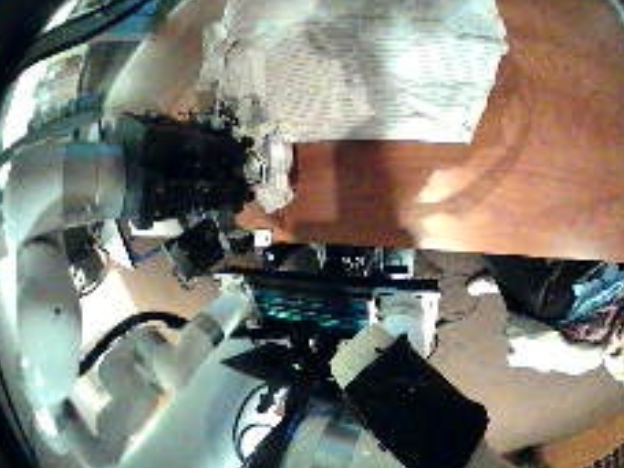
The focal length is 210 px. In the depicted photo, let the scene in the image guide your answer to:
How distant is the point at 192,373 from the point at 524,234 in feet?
2.24

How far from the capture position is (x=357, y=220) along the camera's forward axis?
0.30m

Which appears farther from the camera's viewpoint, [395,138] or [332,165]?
[332,165]

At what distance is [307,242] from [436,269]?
36.41 inches

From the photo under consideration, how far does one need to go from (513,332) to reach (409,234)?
1.736 feet

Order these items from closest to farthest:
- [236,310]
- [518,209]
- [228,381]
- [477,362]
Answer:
[518,209], [236,310], [228,381], [477,362]

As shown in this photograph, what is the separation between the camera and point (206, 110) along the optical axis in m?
0.33

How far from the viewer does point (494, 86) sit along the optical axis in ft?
0.51

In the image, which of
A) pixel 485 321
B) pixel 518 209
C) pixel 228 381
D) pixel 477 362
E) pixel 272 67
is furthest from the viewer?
pixel 477 362

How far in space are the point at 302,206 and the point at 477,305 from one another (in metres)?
1.22

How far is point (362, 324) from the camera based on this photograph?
43.8 centimetres

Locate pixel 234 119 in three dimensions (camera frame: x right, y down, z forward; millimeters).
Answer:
(-125, -178, 295)

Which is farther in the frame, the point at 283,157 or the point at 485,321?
the point at 485,321

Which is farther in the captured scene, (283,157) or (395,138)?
(283,157)

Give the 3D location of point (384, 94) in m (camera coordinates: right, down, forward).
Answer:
(0.081, -0.171, 0.213)

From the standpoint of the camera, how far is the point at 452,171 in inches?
8.55

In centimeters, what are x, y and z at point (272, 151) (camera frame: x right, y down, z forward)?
(-5.8, -11.5, 28.4)

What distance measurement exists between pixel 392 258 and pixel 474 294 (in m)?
0.59

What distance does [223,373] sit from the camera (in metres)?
0.74

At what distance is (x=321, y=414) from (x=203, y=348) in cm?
32.9

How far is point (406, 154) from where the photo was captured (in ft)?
0.78

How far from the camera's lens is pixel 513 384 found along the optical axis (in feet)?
3.05

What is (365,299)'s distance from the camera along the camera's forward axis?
41.1 cm
